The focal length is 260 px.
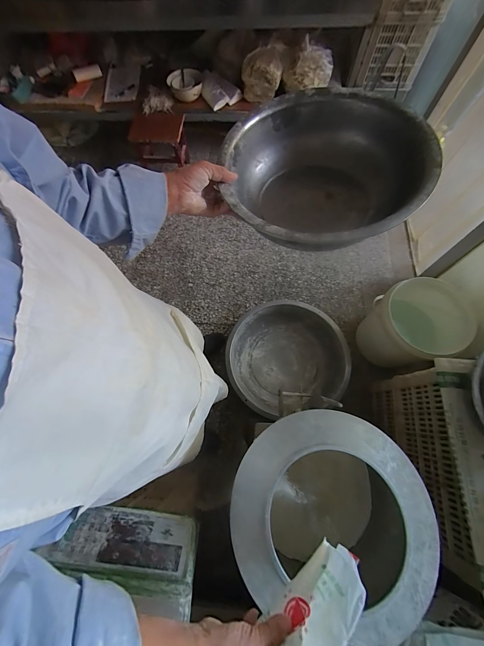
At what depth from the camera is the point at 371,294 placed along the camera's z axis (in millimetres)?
1421

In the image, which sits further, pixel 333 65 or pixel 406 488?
pixel 333 65

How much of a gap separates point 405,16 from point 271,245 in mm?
1107

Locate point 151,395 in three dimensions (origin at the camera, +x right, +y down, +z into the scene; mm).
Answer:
(-100, 79, 289)

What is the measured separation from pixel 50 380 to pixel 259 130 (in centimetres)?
54.4

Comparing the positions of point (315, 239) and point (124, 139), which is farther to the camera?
point (124, 139)

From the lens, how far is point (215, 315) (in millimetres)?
1419

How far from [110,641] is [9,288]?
14.06 inches

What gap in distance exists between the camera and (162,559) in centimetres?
52.8

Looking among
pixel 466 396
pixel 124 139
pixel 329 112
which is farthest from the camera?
pixel 124 139

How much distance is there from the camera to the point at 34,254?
17.3 centimetres

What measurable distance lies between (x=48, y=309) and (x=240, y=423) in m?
1.168

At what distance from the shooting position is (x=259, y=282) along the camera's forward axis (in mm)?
1479

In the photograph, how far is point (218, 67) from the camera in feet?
4.709

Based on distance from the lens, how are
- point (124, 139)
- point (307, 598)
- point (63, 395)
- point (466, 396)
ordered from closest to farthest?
1. point (63, 395)
2. point (307, 598)
3. point (466, 396)
4. point (124, 139)

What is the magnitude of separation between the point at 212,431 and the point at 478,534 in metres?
0.918

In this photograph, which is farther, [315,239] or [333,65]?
[333,65]

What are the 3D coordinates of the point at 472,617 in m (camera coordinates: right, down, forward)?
(0.500, 0.637, 0.614)

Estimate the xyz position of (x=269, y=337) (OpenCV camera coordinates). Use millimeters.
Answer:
(137, 66, 1352)

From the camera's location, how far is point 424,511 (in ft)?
1.576

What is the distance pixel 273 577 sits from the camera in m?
0.452

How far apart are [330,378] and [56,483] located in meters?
1.157

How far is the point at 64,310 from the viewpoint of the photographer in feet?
0.611
